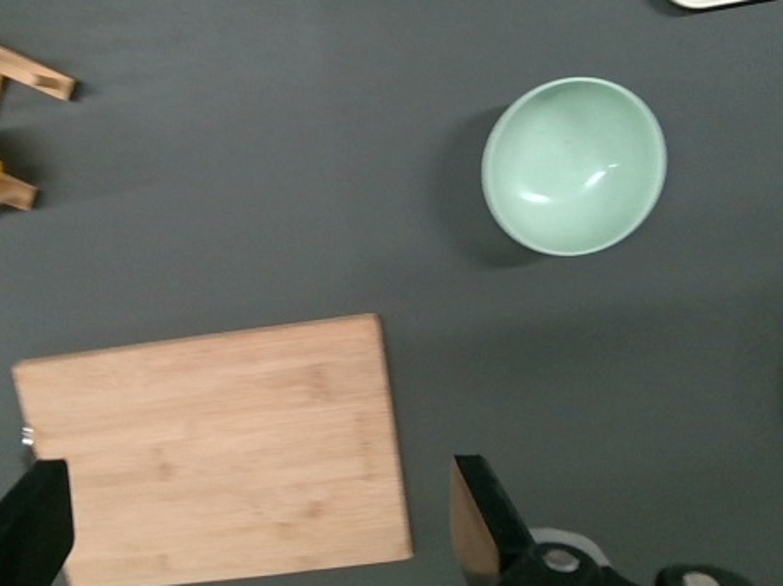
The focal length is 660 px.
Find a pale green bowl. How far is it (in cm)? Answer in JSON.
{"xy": [575, 154], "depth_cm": 53.3}
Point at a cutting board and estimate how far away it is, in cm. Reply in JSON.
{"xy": [229, 455], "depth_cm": 59.5}
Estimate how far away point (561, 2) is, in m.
0.521
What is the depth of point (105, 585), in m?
0.630
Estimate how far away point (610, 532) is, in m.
0.605
